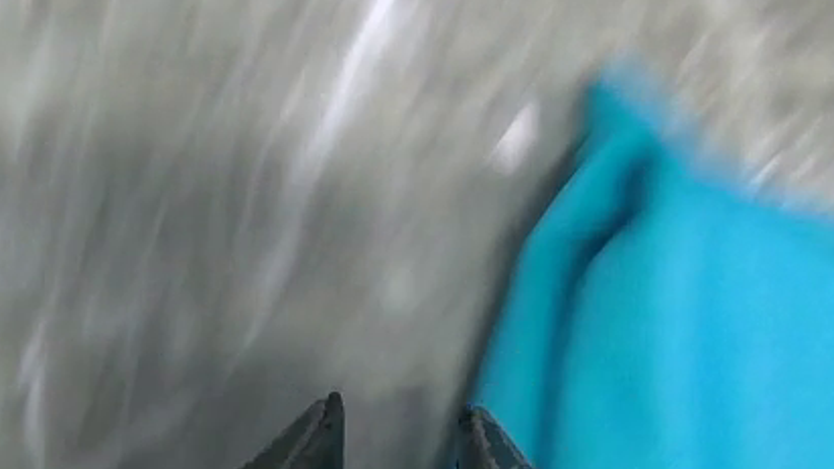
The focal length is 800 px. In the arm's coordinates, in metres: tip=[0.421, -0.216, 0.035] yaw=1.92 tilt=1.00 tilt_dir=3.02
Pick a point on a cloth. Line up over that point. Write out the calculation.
Cloth: at (743, 372)
Where the gripper would land: (352, 409)
Gap right in the image ~ 0.091 m
Gap up in the image ~ 0.006 m
Image right, in the arm's axes = (cos(yaw), sin(yaw)) = (cos(1.92), sin(1.92)) = (-0.342, 0.940)
Image up, in the arm's axes = (-sin(yaw), cos(yaw)) = (-0.940, -0.342)
Move = gap right * image right + gap up * image up = 0.091 * (-0.342, 0.940) + 0.006 * (-0.940, -0.342) = (-0.037, 0.083) m
Goal = tip + move = (0.421, -0.216) + (-0.037, 0.083) = (0.384, -0.133) m
Distance to move = sqrt((-0.037)**2 + 0.083**2) = 0.091 m
Lined up already (within 0.02 m)? 0.091 >= 0.02, so no
